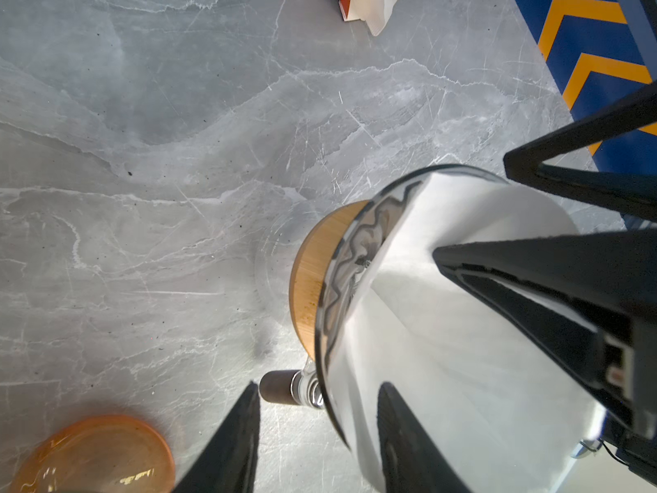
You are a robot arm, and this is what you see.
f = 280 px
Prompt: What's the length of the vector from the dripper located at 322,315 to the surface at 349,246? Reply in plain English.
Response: My estimate is 2.2 centimeters.

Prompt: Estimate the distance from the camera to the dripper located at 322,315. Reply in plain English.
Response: Its depth is about 8.8 centimeters.

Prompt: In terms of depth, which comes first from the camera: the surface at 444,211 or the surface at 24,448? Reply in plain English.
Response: The surface at 444,211 is nearer.

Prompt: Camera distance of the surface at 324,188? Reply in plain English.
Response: Around 27.4 centimeters.

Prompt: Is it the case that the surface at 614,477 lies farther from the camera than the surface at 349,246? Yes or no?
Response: Yes

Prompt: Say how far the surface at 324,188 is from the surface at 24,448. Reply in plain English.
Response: About 30.5 centimeters apart.

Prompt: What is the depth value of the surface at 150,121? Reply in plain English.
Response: Depth: 22.3 centimeters.

